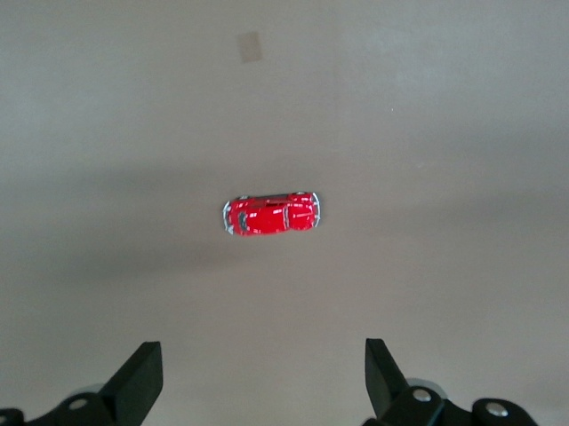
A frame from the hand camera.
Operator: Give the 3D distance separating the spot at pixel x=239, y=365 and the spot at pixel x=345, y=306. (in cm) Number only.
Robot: 17.7
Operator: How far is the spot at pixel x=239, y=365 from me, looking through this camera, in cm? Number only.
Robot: 50.1
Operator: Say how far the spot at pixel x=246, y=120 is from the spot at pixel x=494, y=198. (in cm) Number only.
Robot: 33.6
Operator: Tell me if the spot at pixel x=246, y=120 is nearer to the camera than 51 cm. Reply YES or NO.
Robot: YES
